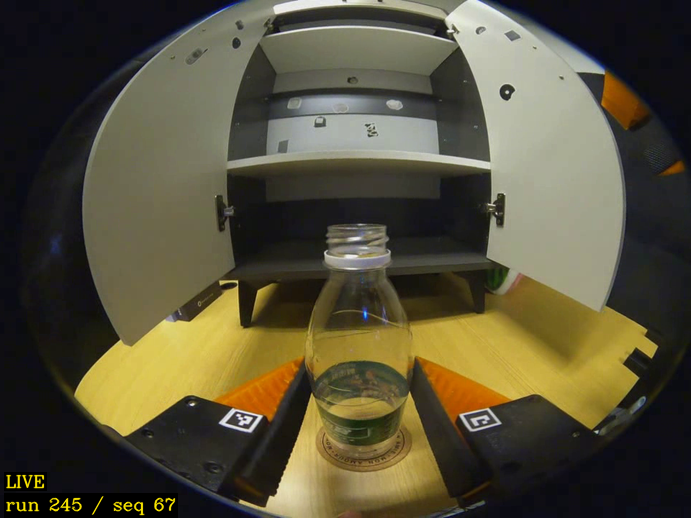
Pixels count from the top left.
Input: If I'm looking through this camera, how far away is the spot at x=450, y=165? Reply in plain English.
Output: Maybe 32.2 cm.
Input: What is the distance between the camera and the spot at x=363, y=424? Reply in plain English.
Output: It's roughly 10.1 cm from the lens.
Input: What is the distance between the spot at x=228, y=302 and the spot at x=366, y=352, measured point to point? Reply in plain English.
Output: I get 50.1 cm.
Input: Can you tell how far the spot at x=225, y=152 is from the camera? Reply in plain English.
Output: 29.2 cm or so.
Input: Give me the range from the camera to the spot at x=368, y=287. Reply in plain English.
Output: Its depth is about 10.8 cm.
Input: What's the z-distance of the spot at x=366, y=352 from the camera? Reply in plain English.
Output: I'd say 10.3 cm.
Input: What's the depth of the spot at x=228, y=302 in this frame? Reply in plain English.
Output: 50.1 cm from the camera.
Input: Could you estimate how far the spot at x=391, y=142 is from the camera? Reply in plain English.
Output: About 55.3 cm from the camera.
